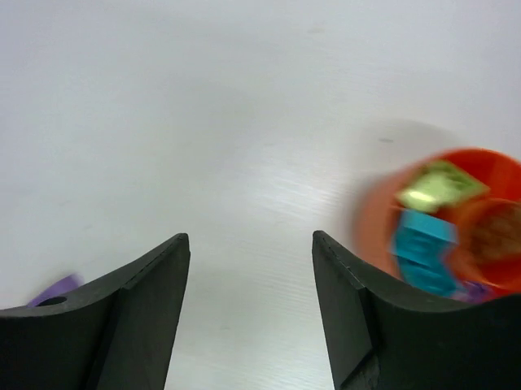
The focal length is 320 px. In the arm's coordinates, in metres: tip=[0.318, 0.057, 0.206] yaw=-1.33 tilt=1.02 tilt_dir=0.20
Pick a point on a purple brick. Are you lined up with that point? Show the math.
Purple brick: pixel (58, 286)
Spot straight below the gripper: (247, 241)
Gap right in the image ≈ -0.186 m
Gap up in the image ≈ -0.043 m
Image right, in the arm's axes = (cos(yaw), sin(yaw)) = (cos(-1.33), sin(-1.33)) = (0.238, -0.971)
Image up, in the arm's axes = (-sin(yaw), cos(yaw)) = (0.971, 0.238)
Move = gap right × image right + gap up × image up = -0.186 × (0.238, -0.971) + (-0.043) × (0.971, 0.238) = (-0.086, 0.170) m
Target = tip + move = (0.318, 0.057) + (-0.086, 0.170) = (0.232, 0.227) m
Length of the move = √((-0.086)² + 0.170²) = 0.191 m
Lined up (within 0.02 m)? 0.191 ≥ 0.02, so no
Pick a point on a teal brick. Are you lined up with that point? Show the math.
Teal brick: pixel (423, 239)
Spot straight below the gripper: (247, 241)
Gap right in the image ≈ 0.127 m
Gap up in the image ≈ 0.000 m
Image right, in the arm's axes = (cos(yaw), sin(yaw)) = (cos(-1.33), sin(-1.33)) = (0.238, -0.971)
Image up, in the arm's axes = (-sin(yaw), cos(yaw)) = (0.971, 0.238)
Move = gap right × image right + gap up × image up = 0.127 × (0.238, -0.971) + 0.000 × (0.971, 0.238) = (0.030, -0.123) m
Target = tip + move = (0.318, 0.057) + (0.030, -0.123) = (0.348, -0.066) m
Length of the move = √(0.030² + (-0.123)²) = 0.127 m
Lined up (within 0.02 m)? 0.127 ≥ 0.02, so no
